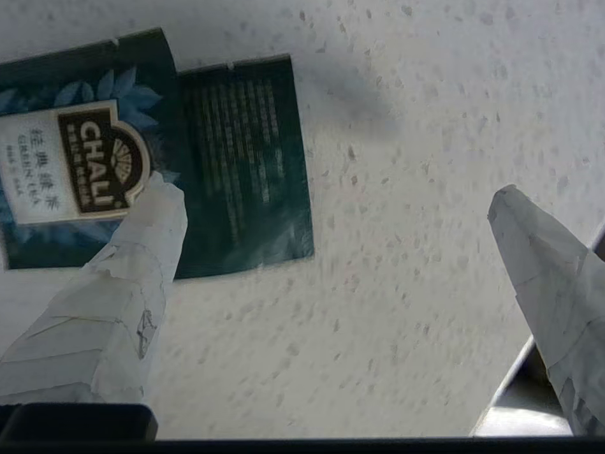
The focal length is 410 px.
**Tell me how far into the scene the surface at (307, 265) sits, measured from the camera.
(A) 4.1 centimetres (B) 6.4 centimetres (C) 15.5 centimetres (D) 9.9 centimetres**
C

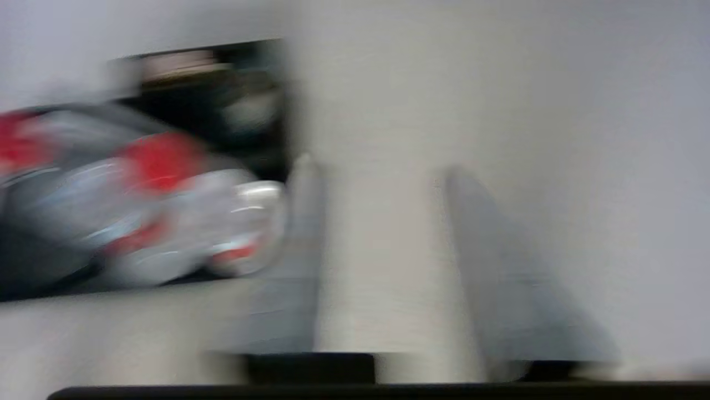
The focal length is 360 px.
**Tell me how far into the scene the surface at (265, 95) sits, measured from the camera.
(A) 73.8 centimetres (B) 40.6 centimetres (C) 22.3 centimetres**
B

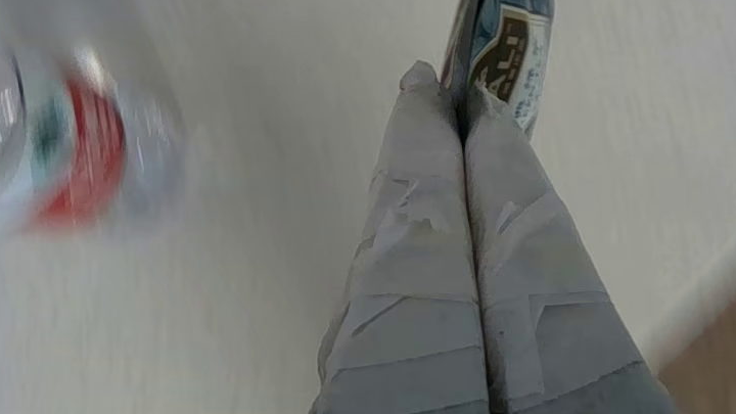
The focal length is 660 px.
**Tell me how far into the scene the surface at (179, 44) sits, measured from the camera.
(A) 11.3 centimetres (B) 19.1 centimetres (C) 32.3 centimetres**
C

